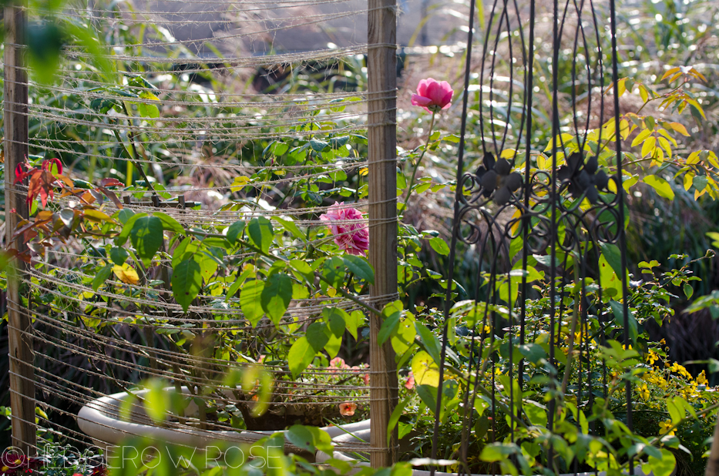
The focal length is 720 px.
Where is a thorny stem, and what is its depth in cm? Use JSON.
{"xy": [418, 162], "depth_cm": 109.3}
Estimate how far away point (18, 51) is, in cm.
116.8
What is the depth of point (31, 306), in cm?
125.9
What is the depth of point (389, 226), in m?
0.987
